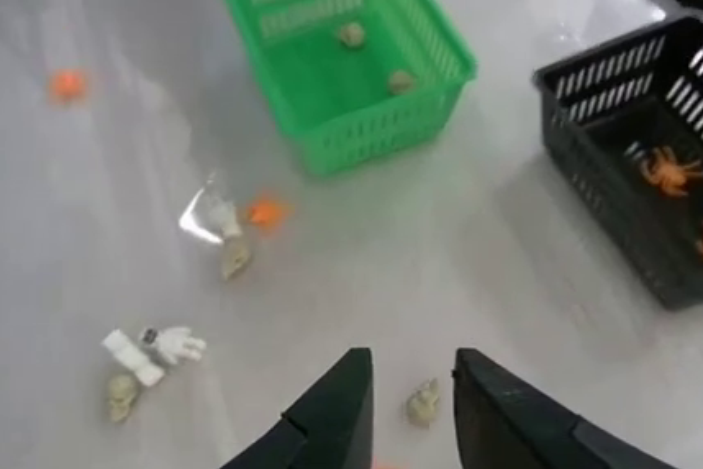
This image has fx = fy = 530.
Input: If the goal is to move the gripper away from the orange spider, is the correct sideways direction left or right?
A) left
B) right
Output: A
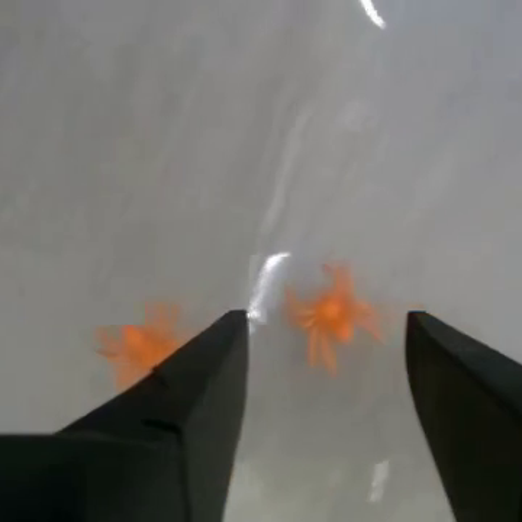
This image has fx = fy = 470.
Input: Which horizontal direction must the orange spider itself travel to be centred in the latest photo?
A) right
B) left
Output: A
